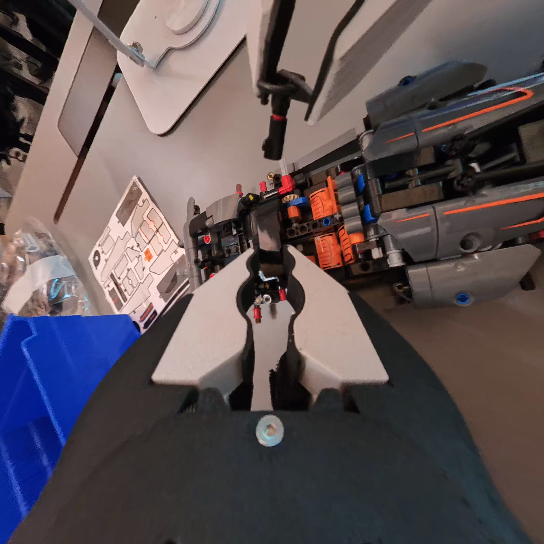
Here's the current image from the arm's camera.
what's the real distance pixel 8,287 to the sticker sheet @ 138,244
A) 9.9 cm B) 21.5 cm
B)
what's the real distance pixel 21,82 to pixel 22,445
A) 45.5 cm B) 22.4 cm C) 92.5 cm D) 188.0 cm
D)
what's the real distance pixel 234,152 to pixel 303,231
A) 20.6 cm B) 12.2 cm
B)
